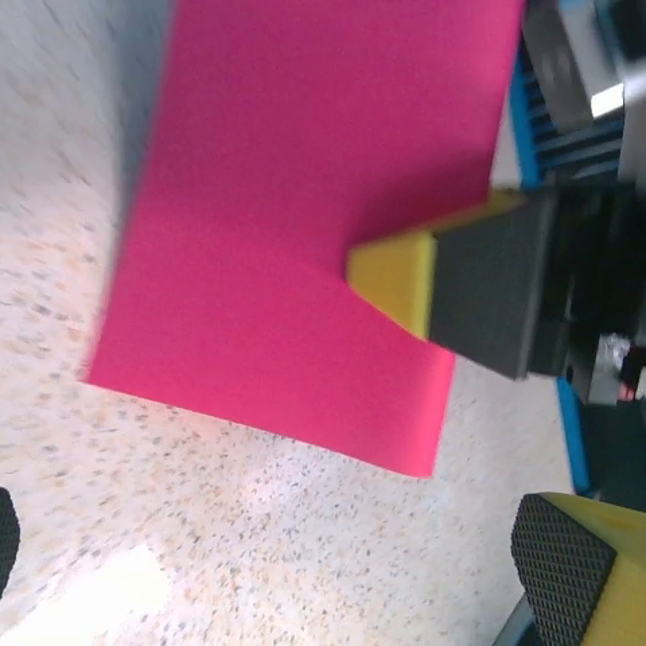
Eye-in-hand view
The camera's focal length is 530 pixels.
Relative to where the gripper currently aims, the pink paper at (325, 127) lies 21 millimeters to the right and 50 millimeters up.
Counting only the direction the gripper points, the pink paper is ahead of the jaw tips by 132 millimeters.
